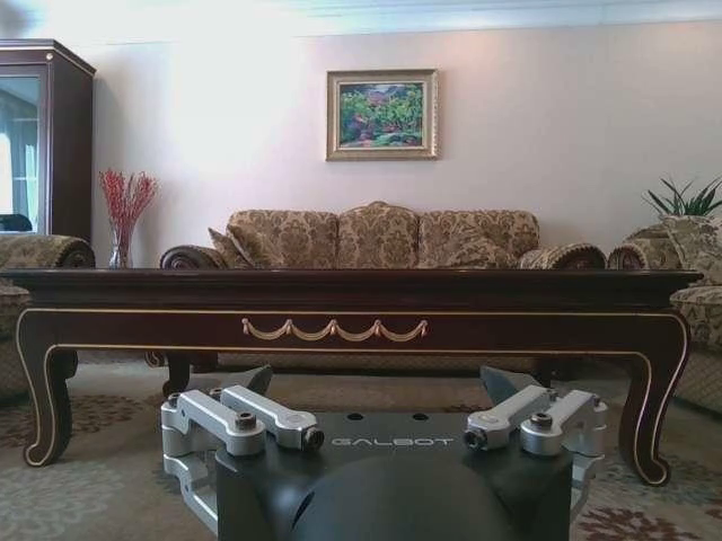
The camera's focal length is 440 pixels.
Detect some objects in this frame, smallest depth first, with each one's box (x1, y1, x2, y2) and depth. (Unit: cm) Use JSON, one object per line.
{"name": "floral area rug", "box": [0, 361, 722, 541], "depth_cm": 103.9}
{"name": "patterned cushion", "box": [671, 286, 722, 351], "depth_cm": 144.8}
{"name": "patterned cushion", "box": [663, 216, 722, 285], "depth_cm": 173.2}
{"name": "brown patterned sofa", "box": [608, 216, 722, 413], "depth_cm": 174.8}
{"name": "patterned cushion", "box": [0, 234, 95, 268], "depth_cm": 179.8}
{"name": "patterned cushion", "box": [519, 242, 606, 269], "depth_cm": 215.8}
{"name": "patterned cushion", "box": [227, 222, 285, 268], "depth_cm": 243.3}
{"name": "patterned cushion", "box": [208, 228, 252, 268], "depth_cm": 245.8}
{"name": "patterned cushion", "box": [419, 223, 516, 268], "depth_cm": 265.0}
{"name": "green potted plant", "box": [643, 176, 722, 216], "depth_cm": 269.3}
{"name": "patterned cushion", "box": [419, 211, 539, 266], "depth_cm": 277.9}
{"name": "patterned cushion", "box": [336, 202, 419, 268], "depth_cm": 287.4}
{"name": "brown patterned sofa", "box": [160, 202, 606, 371], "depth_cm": 287.5}
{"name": "patterned cushion", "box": [228, 210, 337, 268], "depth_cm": 287.6}
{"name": "dark wood cabinet", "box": [0, 39, 95, 241], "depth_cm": 292.6}
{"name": "clear glass vase", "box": [108, 227, 133, 269], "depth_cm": 310.2}
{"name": "framed landscape painting", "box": [326, 70, 439, 160], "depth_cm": 318.2}

